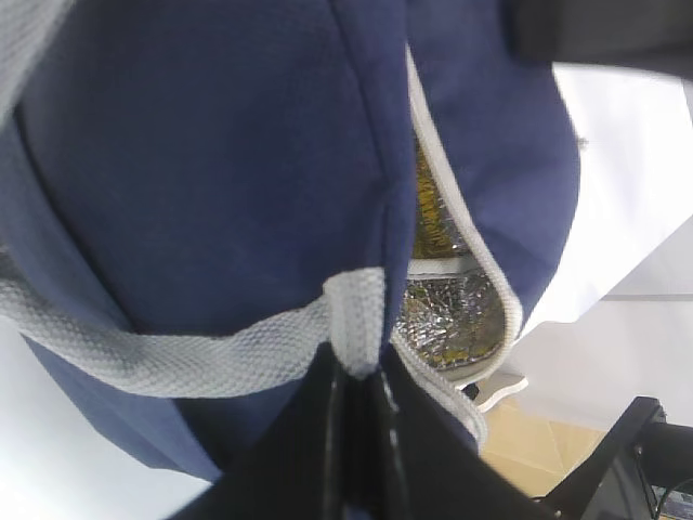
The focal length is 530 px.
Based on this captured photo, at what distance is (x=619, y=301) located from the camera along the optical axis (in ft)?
3.985

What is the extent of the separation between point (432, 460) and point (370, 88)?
0.068 meters

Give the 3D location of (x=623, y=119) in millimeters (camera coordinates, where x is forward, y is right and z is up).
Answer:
(639, 329, 146)

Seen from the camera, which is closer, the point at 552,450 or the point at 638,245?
the point at 638,245

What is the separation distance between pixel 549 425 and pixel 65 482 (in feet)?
5.873

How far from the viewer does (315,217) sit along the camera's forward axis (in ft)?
0.375

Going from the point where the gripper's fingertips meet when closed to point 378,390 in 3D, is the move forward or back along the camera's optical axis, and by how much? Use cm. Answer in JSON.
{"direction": "back", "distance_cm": 2.6}

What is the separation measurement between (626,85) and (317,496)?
2.352ft

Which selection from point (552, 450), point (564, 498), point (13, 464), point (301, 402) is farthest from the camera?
point (552, 450)

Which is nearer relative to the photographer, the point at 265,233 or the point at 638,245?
the point at 265,233

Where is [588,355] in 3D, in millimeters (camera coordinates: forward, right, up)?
(1370, 617, -289)

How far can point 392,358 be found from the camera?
0.107 meters

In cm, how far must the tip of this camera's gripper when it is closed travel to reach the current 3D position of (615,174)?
59.1

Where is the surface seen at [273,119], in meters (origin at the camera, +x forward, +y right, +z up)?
(0.112, -0.015, 0.026)

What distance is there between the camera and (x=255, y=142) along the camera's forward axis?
0.373 ft

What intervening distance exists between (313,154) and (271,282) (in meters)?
0.030

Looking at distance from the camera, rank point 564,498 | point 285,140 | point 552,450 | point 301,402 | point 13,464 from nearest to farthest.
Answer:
point 301,402, point 285,140, point 13,464, point 564,498, point 552,450

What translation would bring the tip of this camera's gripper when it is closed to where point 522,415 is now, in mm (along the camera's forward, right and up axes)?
(1613, 566, -527)

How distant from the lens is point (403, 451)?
76 millimetres

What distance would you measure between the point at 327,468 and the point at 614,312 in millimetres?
1333

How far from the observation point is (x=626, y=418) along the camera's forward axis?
2.078 ft

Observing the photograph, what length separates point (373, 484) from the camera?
9.2cm

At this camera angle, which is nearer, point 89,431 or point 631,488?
point 89,431

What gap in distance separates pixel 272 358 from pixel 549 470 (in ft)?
6.367

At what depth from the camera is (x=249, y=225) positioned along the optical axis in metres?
0.118

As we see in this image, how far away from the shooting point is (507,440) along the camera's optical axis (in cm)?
168.6

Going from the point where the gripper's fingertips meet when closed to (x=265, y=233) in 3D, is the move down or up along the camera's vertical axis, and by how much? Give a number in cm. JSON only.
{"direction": "up", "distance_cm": 3.4}
